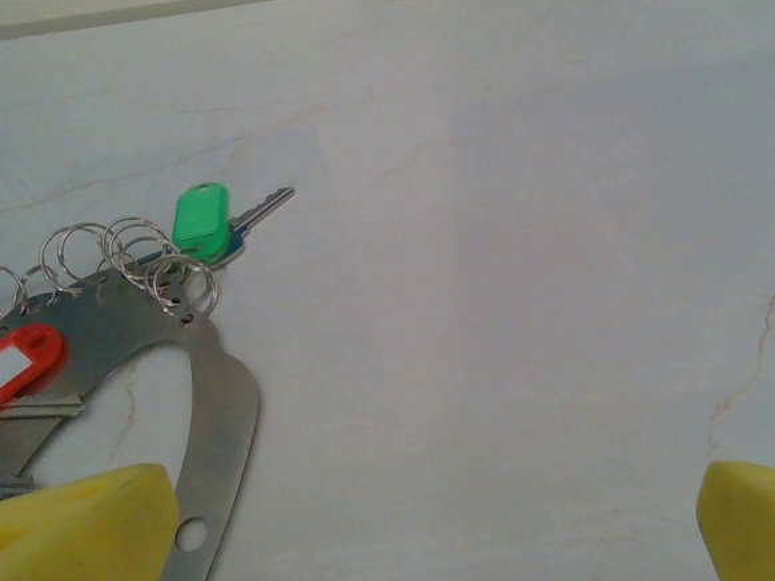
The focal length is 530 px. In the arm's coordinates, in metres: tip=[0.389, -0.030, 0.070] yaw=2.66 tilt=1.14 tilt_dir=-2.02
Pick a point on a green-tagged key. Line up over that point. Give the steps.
Green-tagged key: at (204, 219)
Spot straight below the gripper: (449, 562)
Error right in the picture ≈ -0.095 m
Error up in the picture ≈ 0.126 m
Picture right, in the arm's axes = (cos(yaw), sin(yaw)) = (cos(2.66), sin(2.66)) = (-0.886, 0.463)
Picture up, in the arm's axes = (-sin(yaw), cos(yaw)) = (-0.463, -0.886)
Move = error right · picture right + error up · picture up = -0.095 · (-0.886, 0.463) + 0.126 · (-0.463, -0.886) = (0.026, -0.156) m
Goal = tip + move = (0.389, -0.030) + (0.026, -0.156) = (0.415, -0.186) m
Length of the move = √(0.026² + (-0.156)²) = 0.158 m
Lined up to begin with (within 0.02 m)? 0.158 ≥ 0.02, so no
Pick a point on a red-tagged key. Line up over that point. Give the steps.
Red-tagged key: at (27, 360)
Spot straight below the gripper: (449, 562)
Error right in the picture ≈ -0.141 m
Error up in the picture ≈ 0.062 m
Picture right, in the arm's axes = (cos(yaw), sin(yaw)) = (cos(2.66), sin(2.66)) = (-0.886, 0.463)
Picture up, in the arm's axes = (-sin(yaw), cos(yaw)) = (-0.463, -0.886)
Move = error right · picture right + error up · picture up = -0.141 · (-0.886, 0.463) + 0.062 · (-0.463, -0.886) = (0.096, -0.120) m
Goal = tip + move = (0.389, -0.030) + (0.096, -0.120) = (0.485, -0.150) m
Length of the move = √(0.096² + (-0.120)²) = 0.154 m
Lined up to begin with (within 0.02 m)? 0.154 ≥ 0.02, so no
